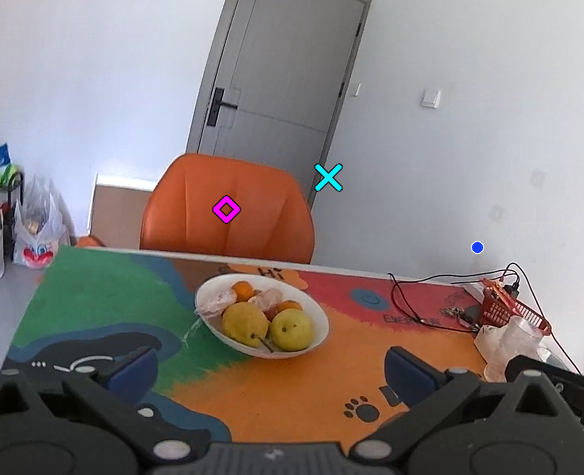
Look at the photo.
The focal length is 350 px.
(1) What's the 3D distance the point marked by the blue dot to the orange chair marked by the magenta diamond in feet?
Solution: approx. 2.8 ft
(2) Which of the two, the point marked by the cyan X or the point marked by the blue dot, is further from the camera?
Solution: the point marked by the cyan X
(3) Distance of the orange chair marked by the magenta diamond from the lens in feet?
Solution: approx. 3.1 ft
